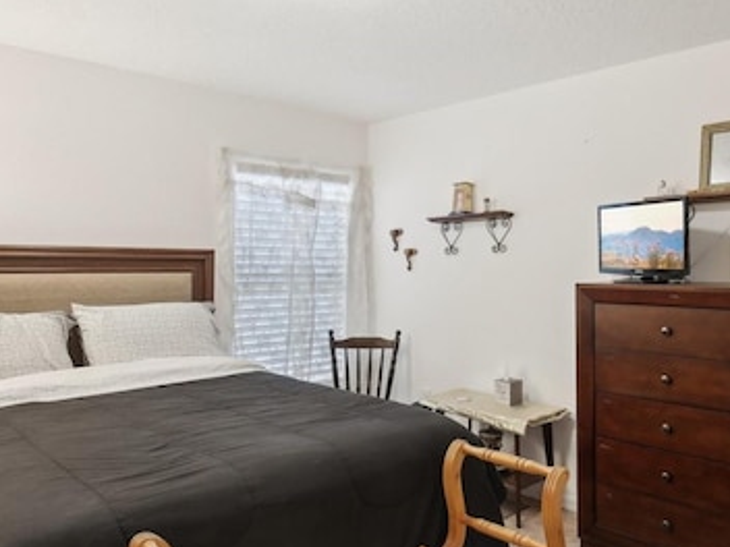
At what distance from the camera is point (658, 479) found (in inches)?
98.9

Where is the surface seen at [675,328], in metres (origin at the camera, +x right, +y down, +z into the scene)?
(1.28, 0.23, 2.45)

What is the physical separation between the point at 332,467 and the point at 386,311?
2814 mm

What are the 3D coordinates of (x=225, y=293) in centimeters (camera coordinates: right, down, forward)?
(-86, 12, 395)

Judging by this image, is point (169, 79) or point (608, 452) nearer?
point (608, 452)

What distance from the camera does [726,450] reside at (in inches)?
90.9

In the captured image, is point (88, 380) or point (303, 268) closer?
point (88, 380)

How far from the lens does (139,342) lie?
3.15 m

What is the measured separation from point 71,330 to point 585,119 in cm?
289

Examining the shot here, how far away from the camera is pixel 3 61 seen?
319 cm

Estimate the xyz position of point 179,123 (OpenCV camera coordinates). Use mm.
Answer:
(-1090, -896, 3775)

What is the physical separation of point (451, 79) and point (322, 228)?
1.47 metres

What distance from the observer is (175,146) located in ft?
12.3

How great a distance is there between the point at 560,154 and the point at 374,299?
6.00 feet

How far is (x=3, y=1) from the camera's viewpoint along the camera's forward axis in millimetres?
2645

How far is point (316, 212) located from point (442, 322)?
3.87 feet

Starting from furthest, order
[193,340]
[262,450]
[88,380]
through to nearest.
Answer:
[193,340] > [88,380] > [262,450]

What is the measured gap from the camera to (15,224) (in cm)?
324

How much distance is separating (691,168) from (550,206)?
80 cm

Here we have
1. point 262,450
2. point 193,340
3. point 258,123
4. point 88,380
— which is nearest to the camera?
point 262,450

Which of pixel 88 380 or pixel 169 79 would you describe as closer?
pixel 88 380

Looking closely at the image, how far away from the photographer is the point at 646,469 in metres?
2.55

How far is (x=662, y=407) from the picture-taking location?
250 centimetres
